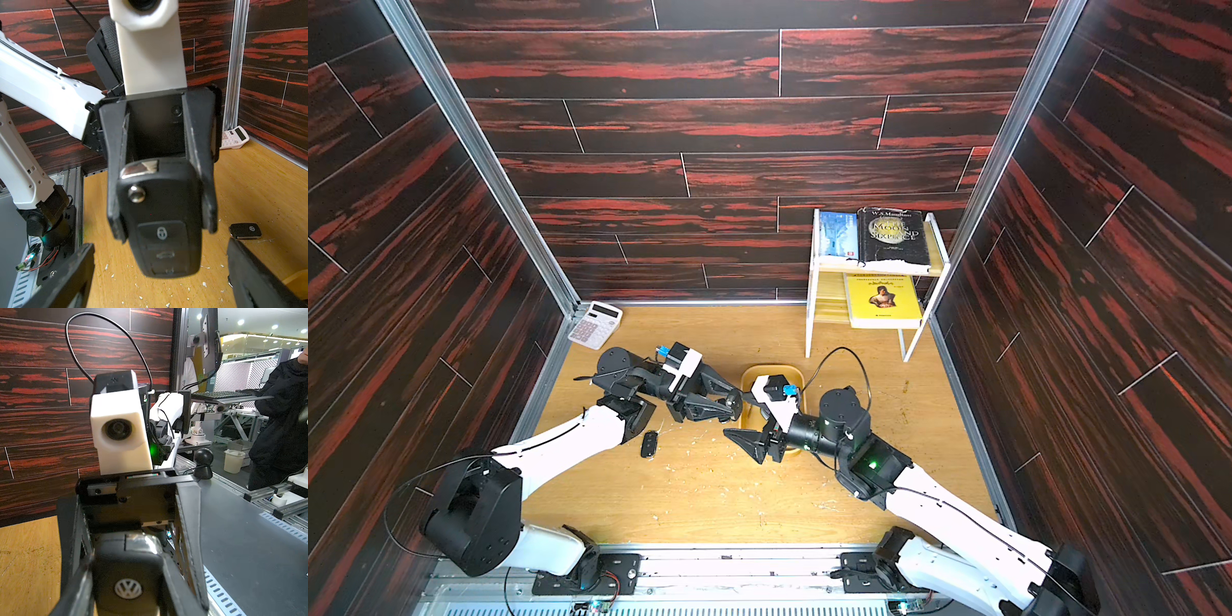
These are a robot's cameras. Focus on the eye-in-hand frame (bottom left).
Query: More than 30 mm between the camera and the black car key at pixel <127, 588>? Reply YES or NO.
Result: YES
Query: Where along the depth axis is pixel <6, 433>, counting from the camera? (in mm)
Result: 473 mm
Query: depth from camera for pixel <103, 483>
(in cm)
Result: 15.4 cm
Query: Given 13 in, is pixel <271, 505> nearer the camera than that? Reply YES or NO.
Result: NO
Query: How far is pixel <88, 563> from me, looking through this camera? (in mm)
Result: 69 mm
